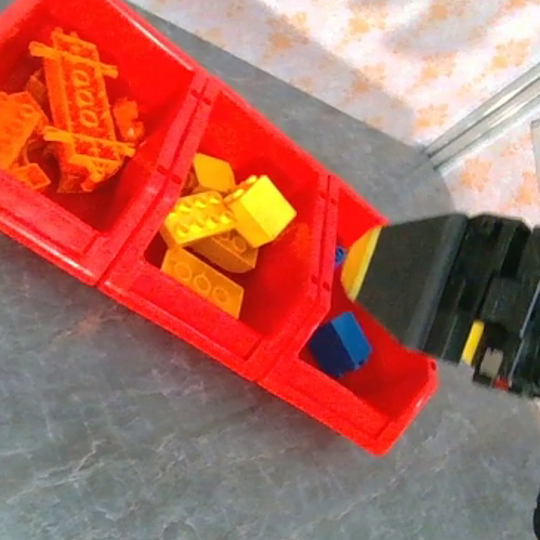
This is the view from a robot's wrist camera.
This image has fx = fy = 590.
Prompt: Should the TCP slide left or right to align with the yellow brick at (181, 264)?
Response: Left

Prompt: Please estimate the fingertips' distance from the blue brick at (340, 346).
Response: Around 365 millimeters

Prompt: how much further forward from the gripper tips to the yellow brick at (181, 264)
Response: Around 287 millimeters

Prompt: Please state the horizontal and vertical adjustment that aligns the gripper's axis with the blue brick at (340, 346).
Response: 72 millimeters right and 164 millimeters down

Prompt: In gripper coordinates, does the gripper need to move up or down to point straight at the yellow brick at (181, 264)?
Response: Down

